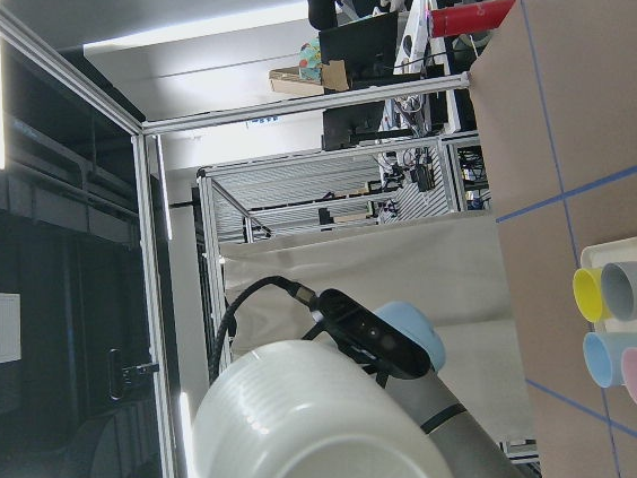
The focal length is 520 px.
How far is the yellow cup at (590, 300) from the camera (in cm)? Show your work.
Real size ≈ 7.5 cm
Opposite edges: (584, 267), (595, 320)
Size in pixels = √((595 − 584)² + (320 − 267)²) = 54 px
Depth = focal length × real size ÷ size in pixels = 520 × 7.5 ÷ 54 = 72.2 cm
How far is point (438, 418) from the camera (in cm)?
35.4
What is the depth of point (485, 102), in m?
1.29
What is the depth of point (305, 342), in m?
0.25
